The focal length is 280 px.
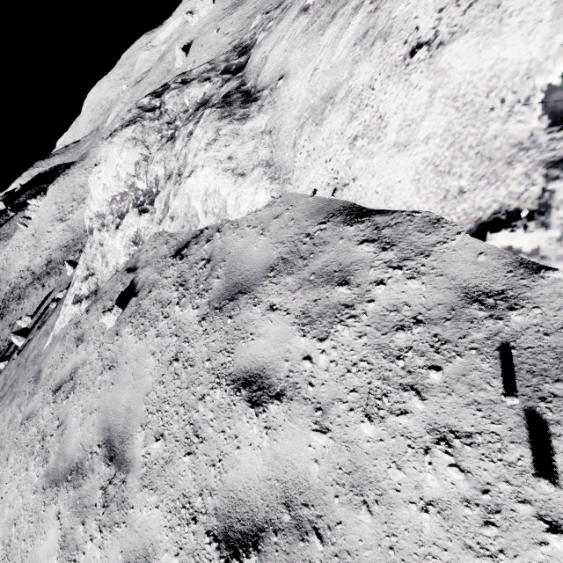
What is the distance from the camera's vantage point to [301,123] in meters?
3.69

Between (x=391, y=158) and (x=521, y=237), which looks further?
(x=391, y=158)

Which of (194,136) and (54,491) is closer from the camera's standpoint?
(54,491)

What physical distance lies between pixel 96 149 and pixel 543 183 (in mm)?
84520

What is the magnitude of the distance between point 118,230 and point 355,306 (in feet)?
23.6

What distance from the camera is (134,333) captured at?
4457 millimetres

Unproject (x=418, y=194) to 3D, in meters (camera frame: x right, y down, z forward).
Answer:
(1.12, -0.71, 2.29)

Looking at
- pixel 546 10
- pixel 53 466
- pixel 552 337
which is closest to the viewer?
pixel 552 337

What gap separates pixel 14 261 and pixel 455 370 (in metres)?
88.6

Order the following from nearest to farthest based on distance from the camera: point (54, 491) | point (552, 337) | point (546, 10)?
point (552, 337) → point (546, 10) → point (54, 491)

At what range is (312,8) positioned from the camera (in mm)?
4488

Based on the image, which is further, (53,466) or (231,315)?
(53,466)

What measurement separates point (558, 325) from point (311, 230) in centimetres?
203

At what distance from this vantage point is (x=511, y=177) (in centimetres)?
180

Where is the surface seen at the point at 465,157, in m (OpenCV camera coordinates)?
(1.35, -0.90, 2.06)

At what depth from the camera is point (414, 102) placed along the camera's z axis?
2400 millimetres

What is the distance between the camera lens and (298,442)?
6.89ft

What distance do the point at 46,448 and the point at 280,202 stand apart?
5814 millimetres

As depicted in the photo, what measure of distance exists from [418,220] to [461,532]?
6.38 feet

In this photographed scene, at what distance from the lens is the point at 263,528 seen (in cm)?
201

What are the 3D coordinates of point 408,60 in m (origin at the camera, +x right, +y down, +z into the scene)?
(1.13, -1.97, 2.51)

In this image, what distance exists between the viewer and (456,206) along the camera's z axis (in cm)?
207

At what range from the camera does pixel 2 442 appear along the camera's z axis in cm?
689
